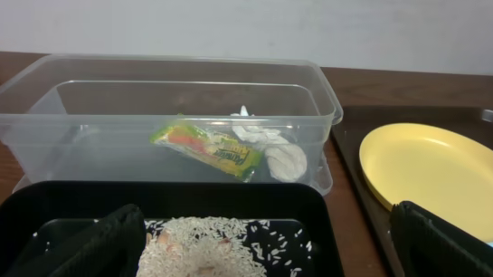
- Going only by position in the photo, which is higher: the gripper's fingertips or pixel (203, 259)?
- The gripper's fingertips.
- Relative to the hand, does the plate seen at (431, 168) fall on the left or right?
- Right.
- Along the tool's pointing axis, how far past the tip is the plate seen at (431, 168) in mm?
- 221 millimeters.
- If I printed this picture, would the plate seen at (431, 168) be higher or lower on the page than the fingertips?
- Higher.
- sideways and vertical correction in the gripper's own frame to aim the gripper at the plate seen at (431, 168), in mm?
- Right 202 millimeters, then down 144 millimeters.
